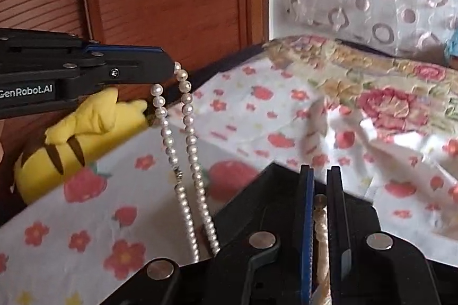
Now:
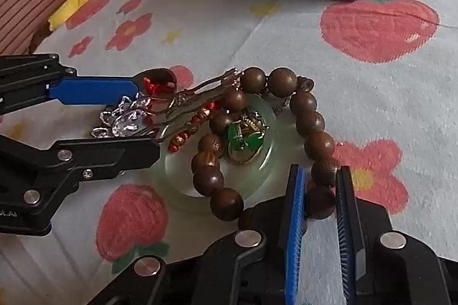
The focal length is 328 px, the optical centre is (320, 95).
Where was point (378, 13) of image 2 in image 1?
out of view
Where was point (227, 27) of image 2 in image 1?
out of view
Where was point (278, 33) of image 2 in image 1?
out of view
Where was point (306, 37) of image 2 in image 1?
out of view
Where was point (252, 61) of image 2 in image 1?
out of view
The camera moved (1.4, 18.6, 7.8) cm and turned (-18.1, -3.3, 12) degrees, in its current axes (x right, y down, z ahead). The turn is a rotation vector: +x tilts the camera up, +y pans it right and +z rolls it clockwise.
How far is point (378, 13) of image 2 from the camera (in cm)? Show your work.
Match in image 1: out of view, so can't triangulate
Depth by eye ≈ 21.8 cm
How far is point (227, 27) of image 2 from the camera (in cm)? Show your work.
Match in image 1: out of view, so can't triangulate
Depth by eye ≈ 23.8 cm
